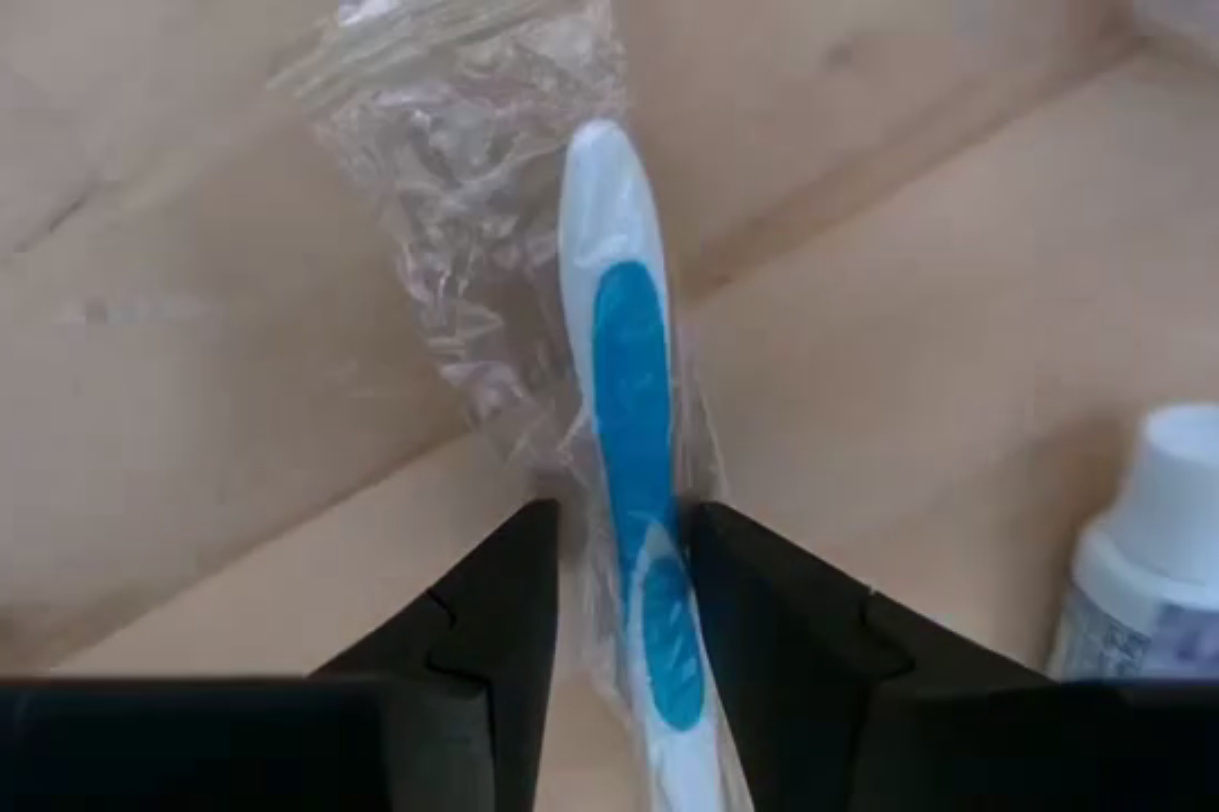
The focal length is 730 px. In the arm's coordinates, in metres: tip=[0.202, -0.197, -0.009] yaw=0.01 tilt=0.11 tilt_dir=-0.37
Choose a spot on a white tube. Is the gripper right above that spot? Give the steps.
White tube: at (1177, 562)
Going straight down, the gripper lands at: (628, 540)
Offset right in the picture ≈ 0.070 m
Offset up in the picture ≈ 0.003 m
Picture right, in the arm's axes = (cos(yaw), sin(yaw)) = (cos(0.01), sin(0.01)) = (1.000, 0.010)
Picture up, in the arm's axes = (-sin(yaw), cos(yaw)) = (-0.010, 1.000)
Move = offset right * picture right + offset up * picture up = 0.070 * (1.000, 0.010) + 0.003 * (-0.010, 1.000) = (0.070, 0.004) m
Goal = tip + move = (0.202, -0.197) + (0.070, 0.004) = (0.272, -0.193) m
Length of the move = sqrt(0.070^2 + 0.004^2) = 0.070 m
Lined up (within 0.02 m)? 0.070 >= 0.02, so no
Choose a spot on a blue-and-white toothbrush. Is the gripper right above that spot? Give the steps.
Blue-and-white toothbrush: at (610, 294)
Going straight down, the gripper lands at: (628, 540)
Offset right in the picture ≈ -0.004 m
Offset up in the picture ≈ 0.038 m
Picture right, in the arm's axes = (cos(yaw), sin(yaw)) = (cos(0.01), sin(0.01)) = (1.000, 0.010)
Picture up, in the arm's axes = (-sin(yaw), cos(yaw)) = (-0.010, 1.000)
Move = offset right * picture right + offset up * picture up = -0.004 * (1.000, 0.010) + 0.038 * (-0.010, 1.000) = (-0.004, 0.038) m
Goal = tip + move = (0.202, -0.197) + (-0.004, 0.038) = (0.198, -0.159) m
Length of the move = sqrt((-0.004)^2 + 0.038^2) = 0.038 m
Lined up (within 0.02 m)? 0.038 >= 0.02, so no
